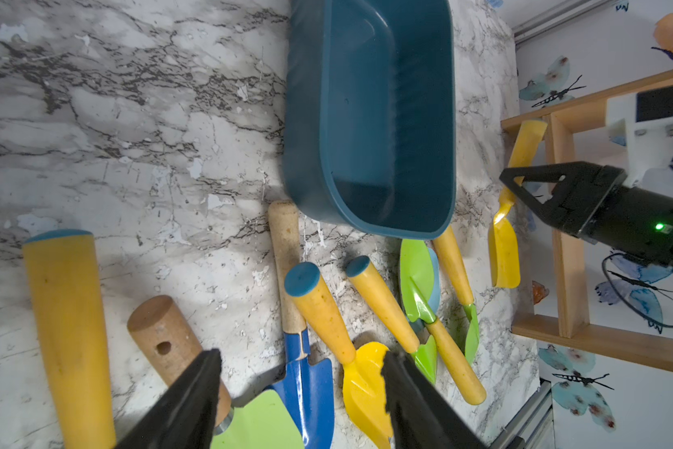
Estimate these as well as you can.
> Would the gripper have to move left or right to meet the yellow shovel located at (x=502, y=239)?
Right, as far as I can tell.
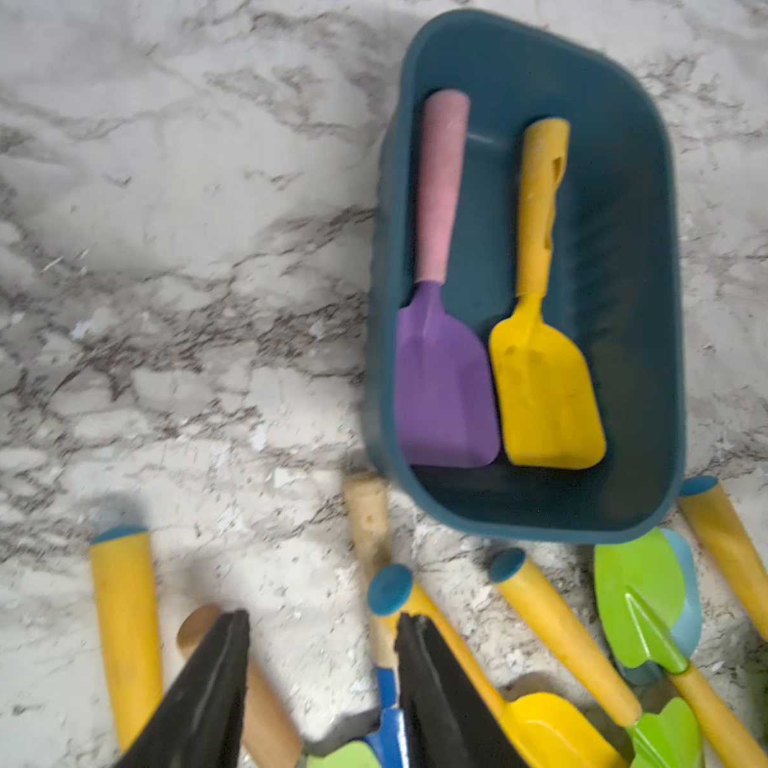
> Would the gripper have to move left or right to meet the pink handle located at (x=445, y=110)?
Right, as far as I can tell.
